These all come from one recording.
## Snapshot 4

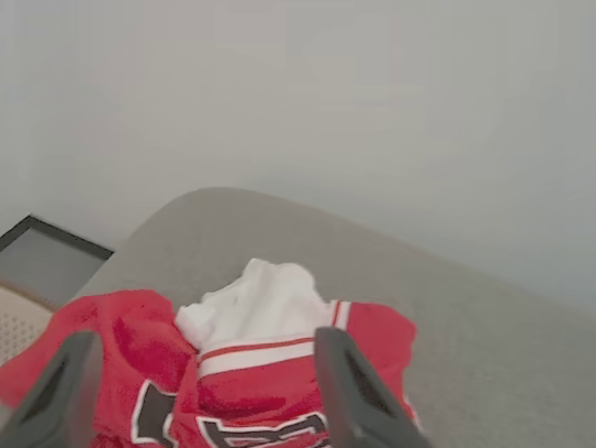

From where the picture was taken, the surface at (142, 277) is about 407 mm away.
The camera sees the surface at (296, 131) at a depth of 656 mm.
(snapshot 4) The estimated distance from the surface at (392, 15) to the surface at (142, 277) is 358 mm.
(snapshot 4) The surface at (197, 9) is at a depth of 605 mm.
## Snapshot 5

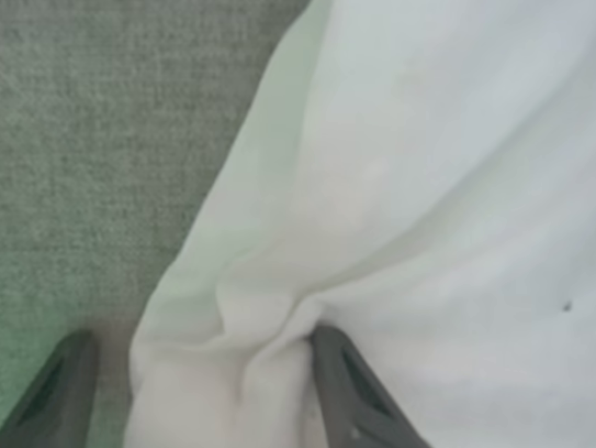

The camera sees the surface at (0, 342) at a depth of 95 mm.
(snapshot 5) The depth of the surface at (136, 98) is 95 mm.
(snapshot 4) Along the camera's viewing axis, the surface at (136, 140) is 728 mm out.
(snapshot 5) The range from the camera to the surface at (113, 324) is 99 mm.
